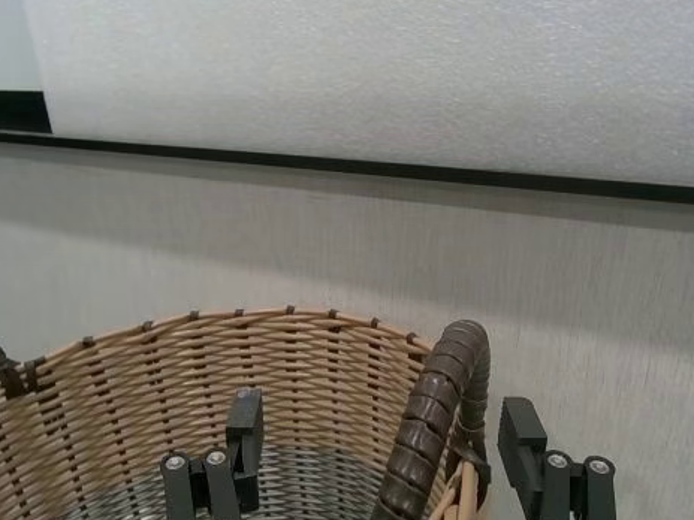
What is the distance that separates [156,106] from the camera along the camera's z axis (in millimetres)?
562

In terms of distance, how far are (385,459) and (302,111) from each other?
0.933ft

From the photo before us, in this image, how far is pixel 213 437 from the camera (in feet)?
1.58

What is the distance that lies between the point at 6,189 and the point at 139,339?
44.9cm

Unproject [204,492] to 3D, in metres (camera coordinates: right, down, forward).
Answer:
(-0.034, 0.055, 0.138)

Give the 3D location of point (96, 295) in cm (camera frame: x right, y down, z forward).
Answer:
(-31.8, 4.5, 74.4)

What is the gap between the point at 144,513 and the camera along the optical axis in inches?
18.39

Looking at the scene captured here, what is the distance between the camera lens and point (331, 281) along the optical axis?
1.838 feet

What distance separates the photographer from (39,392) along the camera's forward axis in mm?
404

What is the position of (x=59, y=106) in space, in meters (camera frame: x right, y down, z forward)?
(-0.308, -0.164, 0.624)

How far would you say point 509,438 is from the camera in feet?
0.52

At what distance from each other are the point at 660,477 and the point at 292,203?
1.271ft

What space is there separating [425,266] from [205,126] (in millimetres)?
239

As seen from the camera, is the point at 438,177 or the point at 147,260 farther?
the point at 147,260

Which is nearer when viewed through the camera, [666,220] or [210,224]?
[666,220]

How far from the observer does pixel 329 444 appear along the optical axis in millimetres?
475

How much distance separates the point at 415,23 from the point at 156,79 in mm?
263

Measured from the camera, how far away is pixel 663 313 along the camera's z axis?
1.406 ft

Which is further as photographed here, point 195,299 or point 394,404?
point 195,299

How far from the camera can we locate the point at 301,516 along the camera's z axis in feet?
1.62

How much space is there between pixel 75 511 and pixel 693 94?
0.50m
